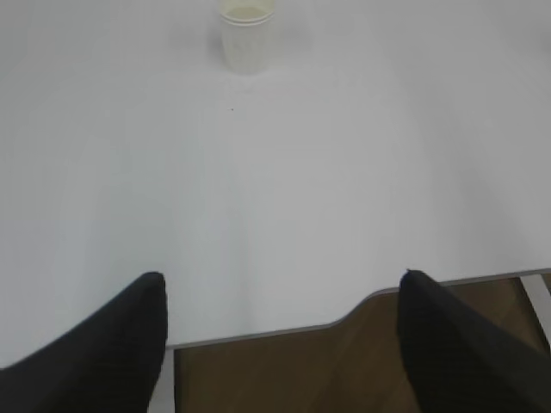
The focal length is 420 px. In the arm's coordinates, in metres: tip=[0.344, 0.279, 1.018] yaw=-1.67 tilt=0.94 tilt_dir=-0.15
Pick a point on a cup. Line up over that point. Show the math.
Cup: at (246, 39)
Going straight down, the gripper lands at: (256, 407)
Offset right in the image ≈ -0.025 m
Offset up in the image ≈ 0.366 m
Image right, in the arm's axes = (cos(yaw), sin(yaw)) = (cos(-1.67), sin(-1.67)) = (-0.099, -0.995)
Image up, in the arm's axes = (-sin(yaw), cos(yaw)) = (0.995, -0.099)
Move = offset right × image right + offset up × image up = -0.025 × (-0.099, -0.995) + 0.366 × (0.995, -0.099) = (0.367, -0.011) m
Target = tip + move = (0.344, 0.279) + (0.367, -0.011) = (0.711, 0.268) m
Length of the move = √(0.367² + (-0.011)²) = 0.367 m
Already lined up (within 0.02 m)? 0.367 ≥ 0.02, so no
